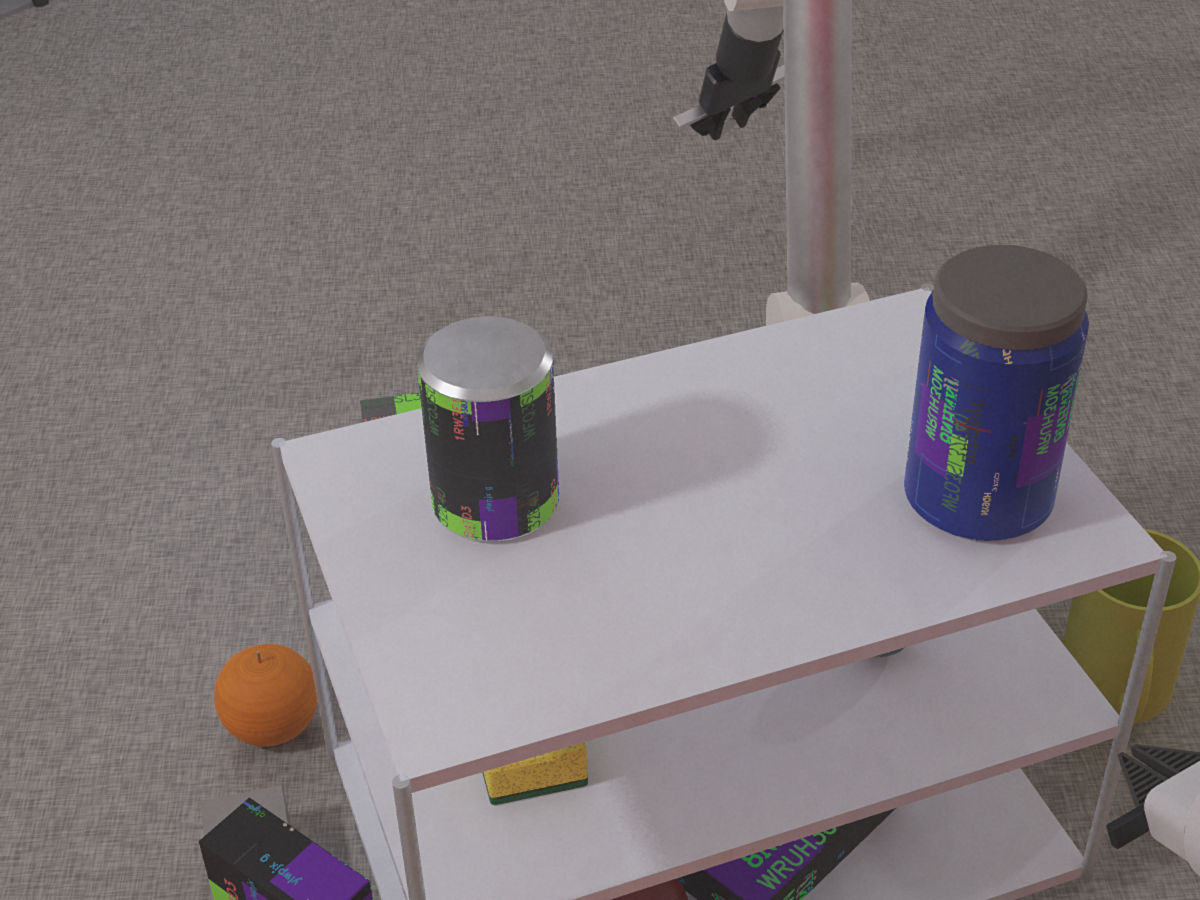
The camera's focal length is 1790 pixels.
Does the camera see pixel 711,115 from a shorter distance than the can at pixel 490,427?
nope

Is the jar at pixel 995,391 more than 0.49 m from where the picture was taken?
yep

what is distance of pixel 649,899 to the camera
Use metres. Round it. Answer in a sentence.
That's 1.08 m.

